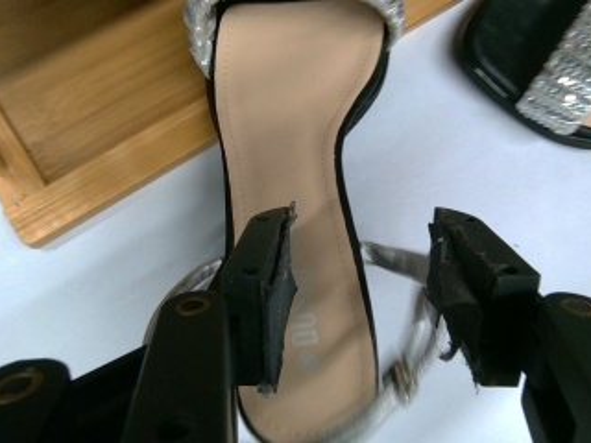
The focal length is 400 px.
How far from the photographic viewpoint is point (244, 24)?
0.182m

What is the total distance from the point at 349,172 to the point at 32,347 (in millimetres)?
169

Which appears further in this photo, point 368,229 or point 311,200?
point 368,229

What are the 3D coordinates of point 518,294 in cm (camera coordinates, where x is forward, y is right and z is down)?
(7.1, 4.1, 1.3)

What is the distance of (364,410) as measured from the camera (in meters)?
0.136

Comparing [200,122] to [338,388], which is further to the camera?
[200,122]

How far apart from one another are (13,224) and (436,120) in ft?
0.691

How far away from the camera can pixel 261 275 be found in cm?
7.7

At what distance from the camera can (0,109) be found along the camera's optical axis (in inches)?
7.83

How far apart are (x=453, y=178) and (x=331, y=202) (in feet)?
0.275

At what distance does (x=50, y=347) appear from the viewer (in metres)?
0.190

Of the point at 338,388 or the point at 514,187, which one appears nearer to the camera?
the point at 338,388

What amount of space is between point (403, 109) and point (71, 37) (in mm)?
173

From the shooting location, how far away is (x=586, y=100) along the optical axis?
17.9cm

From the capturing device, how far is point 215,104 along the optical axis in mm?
179

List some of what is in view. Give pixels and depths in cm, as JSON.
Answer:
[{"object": "three-tier bamboo rack", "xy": [58, 119], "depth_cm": 20.1}]

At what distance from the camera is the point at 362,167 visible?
20.7 cm

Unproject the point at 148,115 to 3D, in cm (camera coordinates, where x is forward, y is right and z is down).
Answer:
(20.3, -7.1, -5.2)
